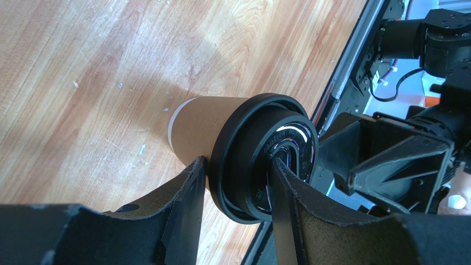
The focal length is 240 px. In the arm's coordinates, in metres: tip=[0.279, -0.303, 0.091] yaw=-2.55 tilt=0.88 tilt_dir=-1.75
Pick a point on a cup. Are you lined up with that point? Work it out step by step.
Cup: at (204, 124)
Going straight down, the gripper lands at: (237, 165)
Error right in the picture ~ -0.008 m
Error up in the picture ~ 0.022 m
Picture right, in the arm's axes = (cos(yaw), sin(yaw)) = (cos(-2.55), sin(-2.55)) = (-0.830, -0.558)
Picture up, in the arm's axes = (-sin(yaw), cos(yaw)) = (0.558, -0.830)
Move = error right * picture right + error up * picture up = -0.008 * (-0.830, -0.558) + 0.022 * (0.558, -0.830) = (0.019, -0.014) m
New position = tip + move = (0.279, -0.303) + (0.019, -0.014) = (0.298, -0.317) m
Length of the move = sqrt(0.019**2 + (-0.014)**2) = 0.024 m
Lined up (within 0.02 m)? 0.024 >= 0.02, so no
